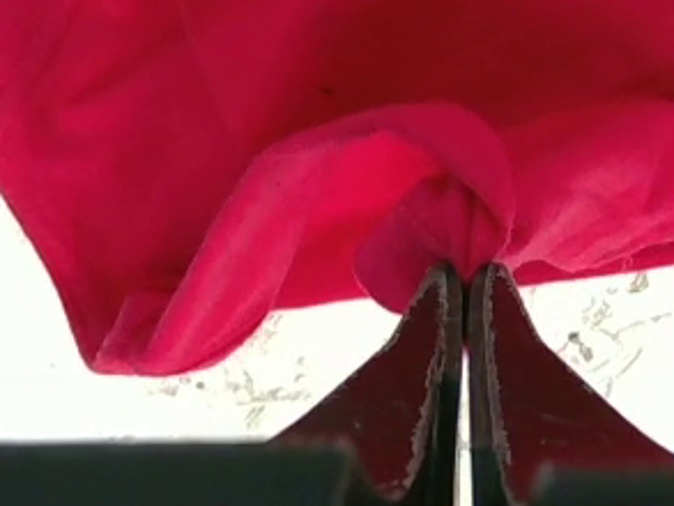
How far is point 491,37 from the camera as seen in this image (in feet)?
0.810

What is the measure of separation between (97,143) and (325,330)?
0.299 feet

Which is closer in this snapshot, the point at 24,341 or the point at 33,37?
the point at 33,37

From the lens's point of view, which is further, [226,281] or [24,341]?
[24,341]

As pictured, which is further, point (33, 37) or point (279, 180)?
point (33, 37)

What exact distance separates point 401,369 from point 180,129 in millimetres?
175

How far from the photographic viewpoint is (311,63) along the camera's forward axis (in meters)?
0.248

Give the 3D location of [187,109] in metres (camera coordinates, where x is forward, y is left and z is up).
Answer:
(0.257, 0.041, 0.040)

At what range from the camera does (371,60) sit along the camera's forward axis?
250 millimetres

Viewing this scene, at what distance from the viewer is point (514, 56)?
0.816 ft

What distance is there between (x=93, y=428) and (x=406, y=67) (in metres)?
0.160

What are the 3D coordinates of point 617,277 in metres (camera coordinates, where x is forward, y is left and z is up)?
(0.290, -0.092, -0.008)

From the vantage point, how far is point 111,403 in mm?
312

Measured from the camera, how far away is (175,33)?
251mm

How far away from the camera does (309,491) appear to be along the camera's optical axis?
3.5 cm

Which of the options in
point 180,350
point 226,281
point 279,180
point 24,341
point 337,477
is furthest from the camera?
point 24,341

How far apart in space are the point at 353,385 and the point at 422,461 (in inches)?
0.93

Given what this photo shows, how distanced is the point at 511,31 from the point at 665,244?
0.277 feet

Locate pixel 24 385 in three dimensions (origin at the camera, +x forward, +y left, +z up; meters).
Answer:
(0.309, 0.098, -0.041)

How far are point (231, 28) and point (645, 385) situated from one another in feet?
0.607

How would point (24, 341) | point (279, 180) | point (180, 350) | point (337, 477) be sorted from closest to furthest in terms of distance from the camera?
point (337, 477)
point (279, 180)
point (180, 350)
point (24, 341)

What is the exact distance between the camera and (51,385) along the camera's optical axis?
0.309m

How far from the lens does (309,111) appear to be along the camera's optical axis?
0.837 feet
